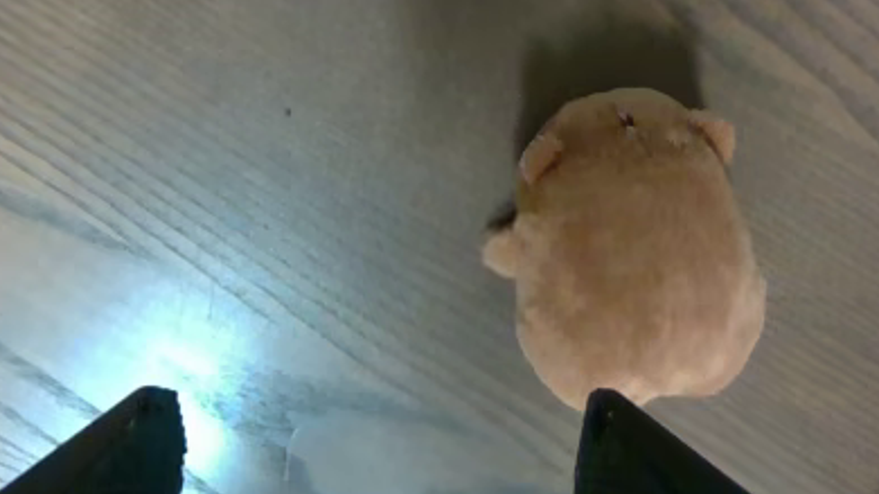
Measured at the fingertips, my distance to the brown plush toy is 14.6 cm.
